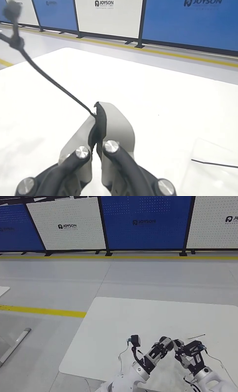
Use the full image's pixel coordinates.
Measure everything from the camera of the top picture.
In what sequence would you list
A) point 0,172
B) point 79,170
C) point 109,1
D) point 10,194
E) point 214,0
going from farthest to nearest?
point 109,1
point 214,0
point 0,172
point 10,194
point 79,170

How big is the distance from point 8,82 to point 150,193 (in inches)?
20.29

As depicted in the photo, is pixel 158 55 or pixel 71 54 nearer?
pixel 71 54

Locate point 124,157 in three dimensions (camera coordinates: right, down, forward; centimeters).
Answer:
(0.4, 3.4, 8.1)

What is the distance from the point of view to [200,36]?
2038 mm

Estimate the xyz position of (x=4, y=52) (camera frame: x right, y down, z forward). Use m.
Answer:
(-1.860, -0.745, 2.186)

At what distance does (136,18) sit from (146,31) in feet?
0.773

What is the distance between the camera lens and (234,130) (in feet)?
0.957

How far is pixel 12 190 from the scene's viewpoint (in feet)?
0.557

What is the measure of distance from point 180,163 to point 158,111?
122mm

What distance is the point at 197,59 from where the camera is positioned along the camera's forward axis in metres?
2.019

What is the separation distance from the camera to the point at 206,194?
193 mm

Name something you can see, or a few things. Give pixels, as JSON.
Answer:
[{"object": "held zip tie", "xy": [53, 82]}]

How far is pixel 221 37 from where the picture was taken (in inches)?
76.78

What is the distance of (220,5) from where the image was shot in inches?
71.85

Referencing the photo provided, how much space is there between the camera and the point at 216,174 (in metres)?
0.219

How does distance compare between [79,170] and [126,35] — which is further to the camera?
[126,35]

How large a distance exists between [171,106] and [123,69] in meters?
0.204
